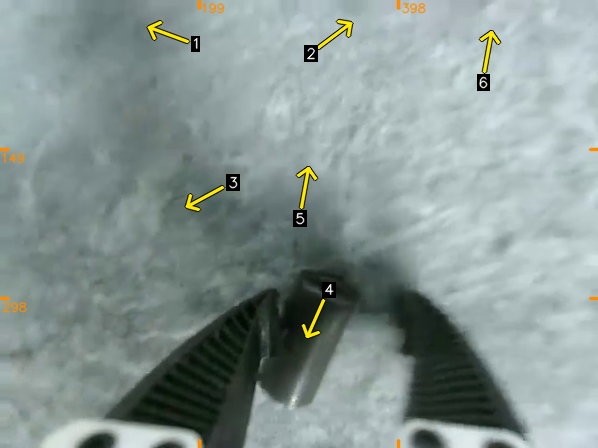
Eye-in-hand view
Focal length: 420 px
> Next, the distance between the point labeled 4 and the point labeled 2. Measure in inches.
3
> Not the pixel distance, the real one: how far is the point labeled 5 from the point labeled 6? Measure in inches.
2
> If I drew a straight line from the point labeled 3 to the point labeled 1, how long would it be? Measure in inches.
2
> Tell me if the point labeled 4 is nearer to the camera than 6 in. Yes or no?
Yes
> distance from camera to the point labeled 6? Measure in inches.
4
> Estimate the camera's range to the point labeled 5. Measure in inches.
5
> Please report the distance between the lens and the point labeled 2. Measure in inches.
4
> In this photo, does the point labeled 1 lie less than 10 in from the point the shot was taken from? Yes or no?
Yes
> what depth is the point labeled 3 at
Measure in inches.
5
